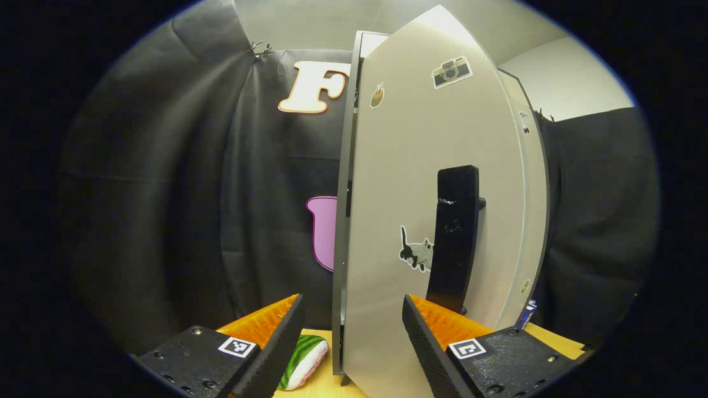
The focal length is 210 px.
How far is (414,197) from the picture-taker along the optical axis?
0.209 meters

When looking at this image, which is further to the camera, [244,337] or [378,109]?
[378,109]

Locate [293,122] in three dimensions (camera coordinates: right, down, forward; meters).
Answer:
(-0.211, -0.307, 0.653)

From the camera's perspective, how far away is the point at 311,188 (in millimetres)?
666

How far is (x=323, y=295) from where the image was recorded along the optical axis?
668 millimetres

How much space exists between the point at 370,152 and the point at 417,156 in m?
0.091

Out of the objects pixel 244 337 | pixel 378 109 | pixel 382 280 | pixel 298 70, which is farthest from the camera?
pixel 298 70

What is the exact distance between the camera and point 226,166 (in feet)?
1.919

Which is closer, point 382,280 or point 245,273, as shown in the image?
point 382,280

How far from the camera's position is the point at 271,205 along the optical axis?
2.137 ft

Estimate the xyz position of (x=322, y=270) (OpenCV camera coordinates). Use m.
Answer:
(-0.111, 0.285, 0.669)

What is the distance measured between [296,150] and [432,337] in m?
0.682

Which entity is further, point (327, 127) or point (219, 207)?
point (327, 127)

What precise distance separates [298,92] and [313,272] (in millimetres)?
749

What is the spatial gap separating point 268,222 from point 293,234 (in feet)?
0.330

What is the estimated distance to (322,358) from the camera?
16.24 inches

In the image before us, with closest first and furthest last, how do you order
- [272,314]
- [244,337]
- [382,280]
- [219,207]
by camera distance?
[244,337], [272,314], [382,280], [219,207]

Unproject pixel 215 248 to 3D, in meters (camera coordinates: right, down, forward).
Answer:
(-0.434, 0.169, 0.514)

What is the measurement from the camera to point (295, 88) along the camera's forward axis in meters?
0.652

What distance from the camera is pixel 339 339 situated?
30.5 cm

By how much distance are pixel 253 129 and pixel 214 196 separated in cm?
30.7

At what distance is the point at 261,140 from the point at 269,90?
25.1cm

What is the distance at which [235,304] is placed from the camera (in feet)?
1.777
